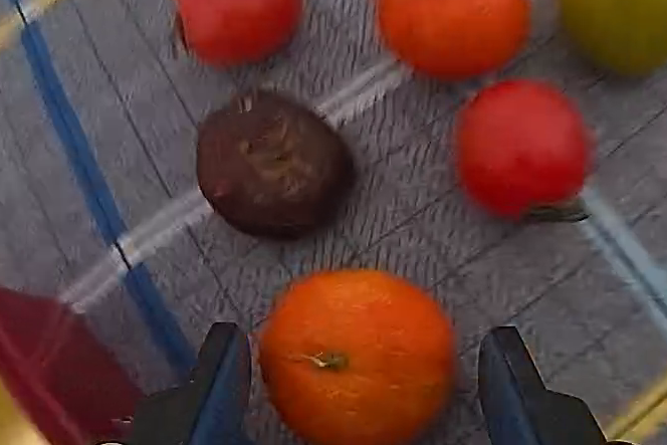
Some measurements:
The dark brown fruit at (x=274, y=161) measures 0.039 meters across.
Going straight from the green fruit at (x=628, y=0) to the dark brown fruit at (x=274, y=161) covers 0.088 meters.
From the viewpoint of this photo, the dark brown fruit at (x=274, y=161) is 0.137 meters away.
